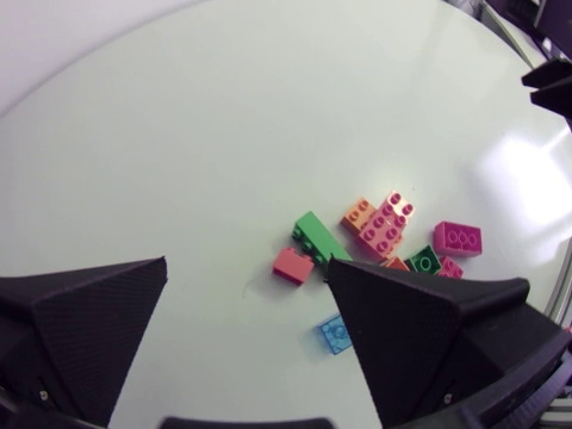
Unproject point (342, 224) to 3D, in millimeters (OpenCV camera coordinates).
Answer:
(59, 11, 279)

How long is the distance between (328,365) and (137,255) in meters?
0.223

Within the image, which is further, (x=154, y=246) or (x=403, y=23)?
(x=403, y=23)

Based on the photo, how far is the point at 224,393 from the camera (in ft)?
0.697

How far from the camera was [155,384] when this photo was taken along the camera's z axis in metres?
0.208

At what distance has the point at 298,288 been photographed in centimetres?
25.5

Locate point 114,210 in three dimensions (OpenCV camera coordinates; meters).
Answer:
(-0.196, -0.002, 0.269)

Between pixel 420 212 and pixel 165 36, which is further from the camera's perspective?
pixel 165 36

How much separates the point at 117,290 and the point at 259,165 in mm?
246

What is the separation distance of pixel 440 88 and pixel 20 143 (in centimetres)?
75.5

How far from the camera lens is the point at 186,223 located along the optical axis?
0.270m

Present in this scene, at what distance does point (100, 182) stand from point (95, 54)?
1.129ft

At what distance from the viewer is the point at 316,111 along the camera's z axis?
0.333 meters

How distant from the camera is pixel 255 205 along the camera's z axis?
0.282 m

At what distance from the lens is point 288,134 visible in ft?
1.042

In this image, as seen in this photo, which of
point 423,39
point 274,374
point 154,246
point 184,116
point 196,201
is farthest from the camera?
point 423,39

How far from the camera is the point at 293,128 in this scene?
321mm

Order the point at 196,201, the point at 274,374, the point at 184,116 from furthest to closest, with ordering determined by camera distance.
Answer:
1. the point at 184,116
2. the point at 196,201
3. the point at 274,374

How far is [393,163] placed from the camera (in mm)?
312

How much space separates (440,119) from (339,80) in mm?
169

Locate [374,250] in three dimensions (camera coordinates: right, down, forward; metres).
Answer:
(0.083, 0.034, 0.242)

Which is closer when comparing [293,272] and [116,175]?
[293,272]

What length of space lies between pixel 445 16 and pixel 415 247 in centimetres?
72.0
